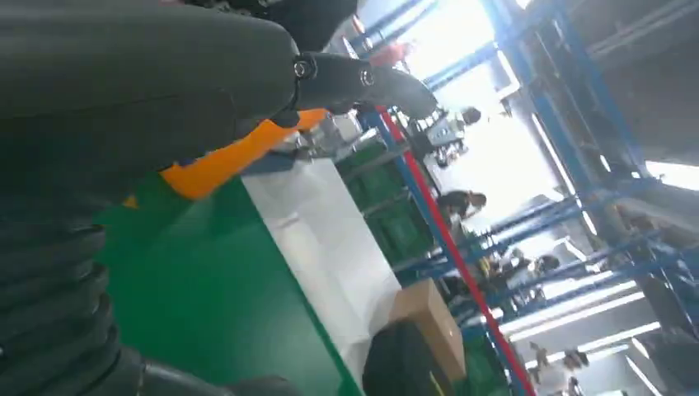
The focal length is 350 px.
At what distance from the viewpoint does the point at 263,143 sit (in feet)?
1.50

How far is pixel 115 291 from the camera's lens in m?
0.35

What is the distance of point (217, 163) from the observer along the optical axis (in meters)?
0.46
